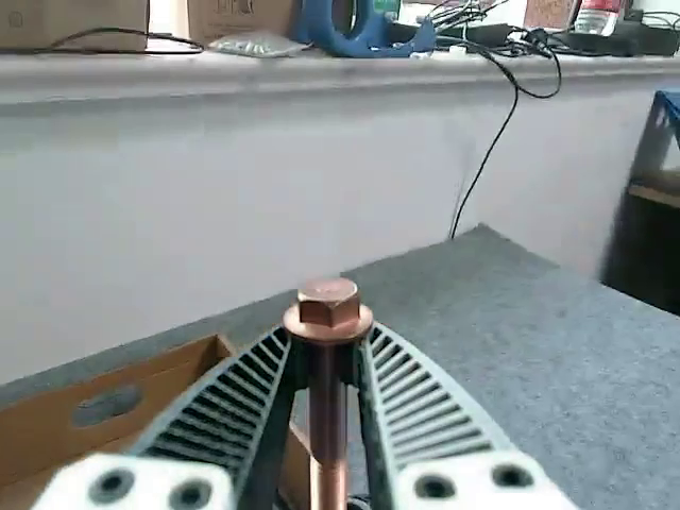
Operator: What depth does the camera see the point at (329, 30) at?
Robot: 485 mm.
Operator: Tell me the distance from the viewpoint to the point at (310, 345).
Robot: 115 mm.
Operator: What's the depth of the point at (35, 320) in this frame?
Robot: 422 mm.
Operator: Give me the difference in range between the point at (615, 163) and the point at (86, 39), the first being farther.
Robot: 624 mm.
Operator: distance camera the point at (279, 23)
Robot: 496 mm.
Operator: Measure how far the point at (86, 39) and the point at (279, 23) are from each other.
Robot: 195 mm.
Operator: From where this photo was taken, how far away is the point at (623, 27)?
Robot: 855 mm.
